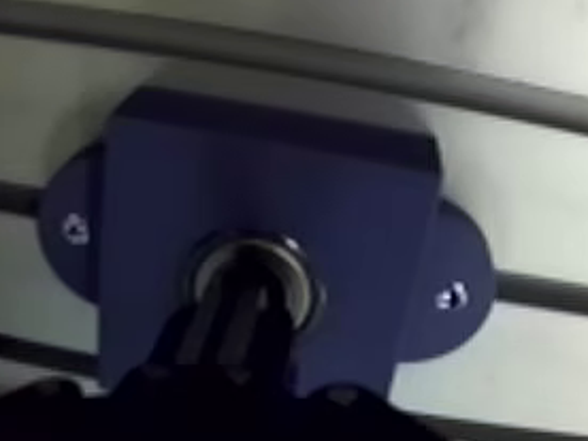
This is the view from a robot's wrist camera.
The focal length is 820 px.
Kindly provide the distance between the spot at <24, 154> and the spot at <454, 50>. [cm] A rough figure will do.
11cm

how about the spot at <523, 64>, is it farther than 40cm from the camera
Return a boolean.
false

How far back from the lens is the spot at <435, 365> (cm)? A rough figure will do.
22cm

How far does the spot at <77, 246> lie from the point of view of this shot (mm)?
206mm

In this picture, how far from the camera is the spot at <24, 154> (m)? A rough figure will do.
0.21m

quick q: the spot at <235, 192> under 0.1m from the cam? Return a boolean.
false

